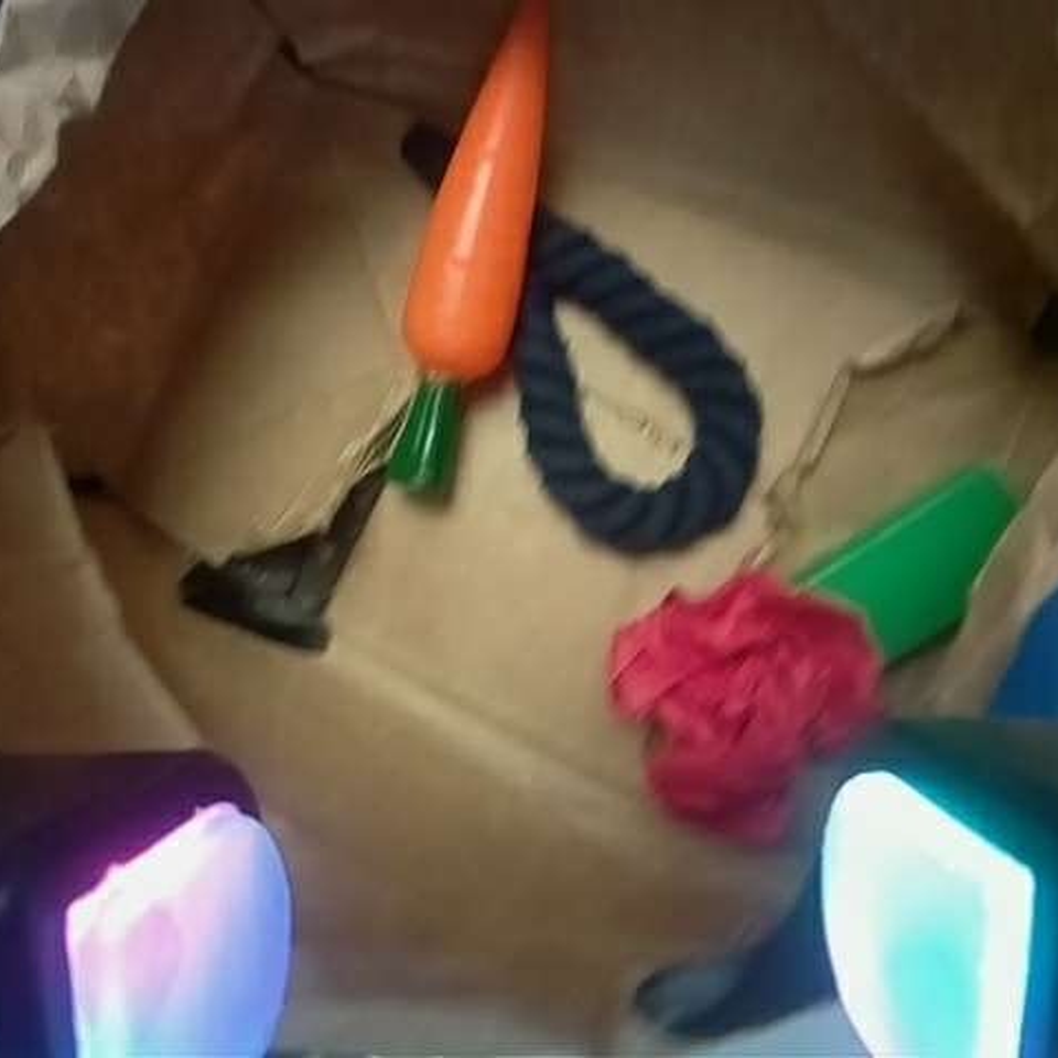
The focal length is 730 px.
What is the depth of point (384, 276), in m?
0.22
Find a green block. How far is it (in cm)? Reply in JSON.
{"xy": [918, 563], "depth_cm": 17.8}
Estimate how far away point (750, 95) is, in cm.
18.6
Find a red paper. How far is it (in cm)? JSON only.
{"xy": [748, 695], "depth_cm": 15.6}
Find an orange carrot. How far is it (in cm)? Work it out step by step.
Position in the image: (477, 221)
Opposite edges: (424, 234), (527, 260)
Size in the image = √((527 − 424)² + (260 − 234)²) = 106 px
Real size ≈ 2.8 cm
Distance = focal length × real size / size in the image = 730 × 2.8 / 106 = 19.3 cm
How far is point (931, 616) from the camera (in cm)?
17.6
